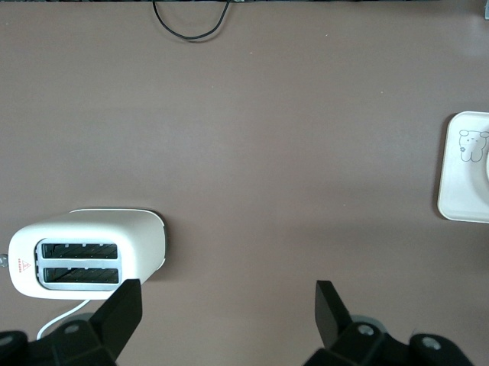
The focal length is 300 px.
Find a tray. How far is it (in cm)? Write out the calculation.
Position in the image: (461, 167)
Opposite edges: (463, 112), (463, 221)
Apparent size = 221 - 112 = 109 px
True size ≈ 22.4 cm
Depth = focal length × true size / apparent size = 300 × 22.4 / 109 = 61.7 cm
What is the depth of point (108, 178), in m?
0.632
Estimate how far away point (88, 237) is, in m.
0.462
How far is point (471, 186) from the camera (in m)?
0.605
